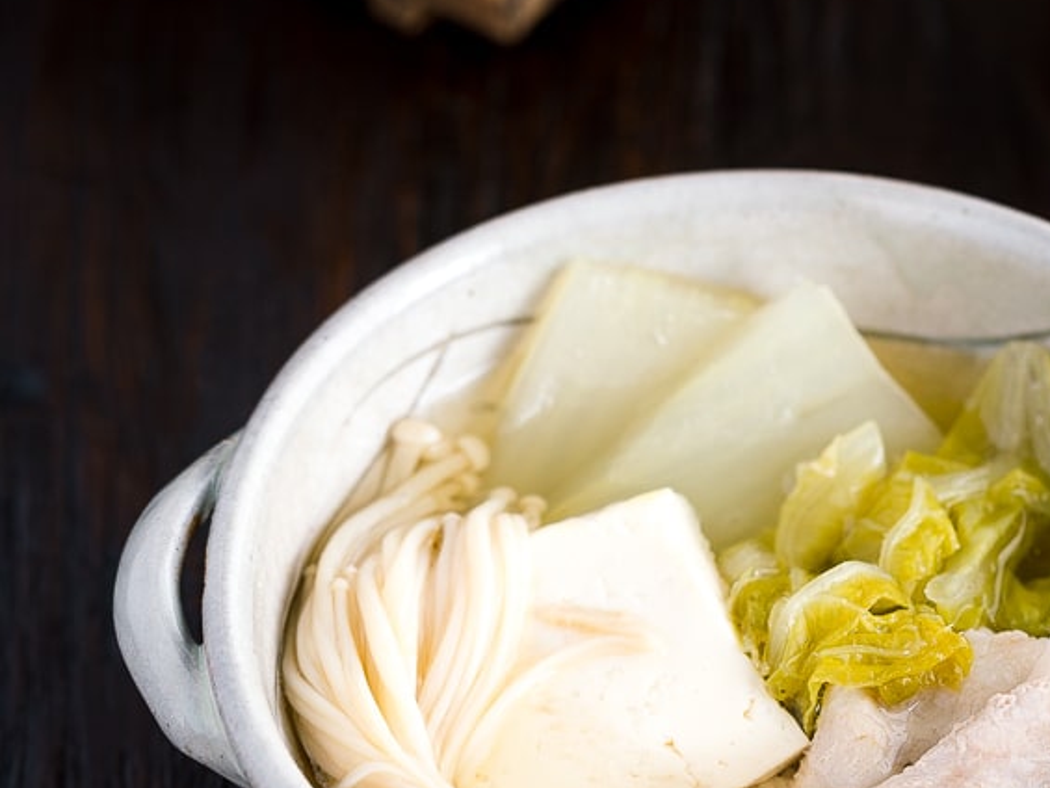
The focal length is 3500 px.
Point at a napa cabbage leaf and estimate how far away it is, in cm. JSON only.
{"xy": [948, 552], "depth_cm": 48.4}
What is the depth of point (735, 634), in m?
0.475
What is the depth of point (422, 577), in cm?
48.0
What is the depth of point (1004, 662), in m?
0.469
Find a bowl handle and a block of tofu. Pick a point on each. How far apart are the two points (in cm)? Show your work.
Bowl handle: pixel (164, 616), depth ~ 45.8 cm
Block of tofu: pixel (625, 688), depth ~ 46.6 cm
Difference in the image plane ~ 6.1 cm
Depth difference = 46.6 - 45.8 = 0.8 cm
Total distance = sqrt(difference in the image plane**2 + depth difference**2) = sqrt(6.1**2 + 0.8**2) = 6.2 cm
